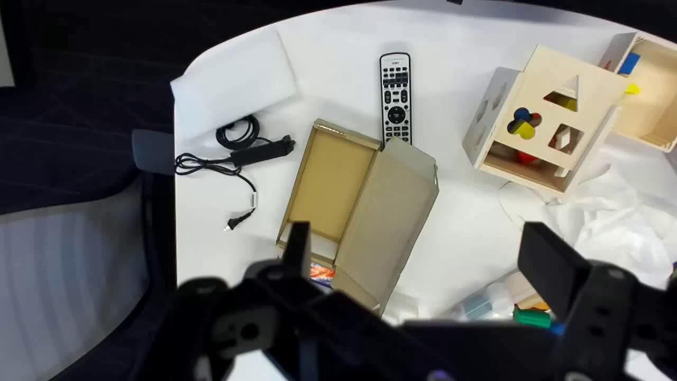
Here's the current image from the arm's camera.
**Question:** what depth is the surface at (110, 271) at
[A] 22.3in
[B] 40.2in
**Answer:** B

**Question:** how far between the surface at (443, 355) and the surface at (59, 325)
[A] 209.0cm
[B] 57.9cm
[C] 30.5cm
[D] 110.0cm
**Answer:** D

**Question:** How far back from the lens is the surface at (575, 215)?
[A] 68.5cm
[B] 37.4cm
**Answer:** A

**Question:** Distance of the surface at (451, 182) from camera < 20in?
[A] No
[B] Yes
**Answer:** A

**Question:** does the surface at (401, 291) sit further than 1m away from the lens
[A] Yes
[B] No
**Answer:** B

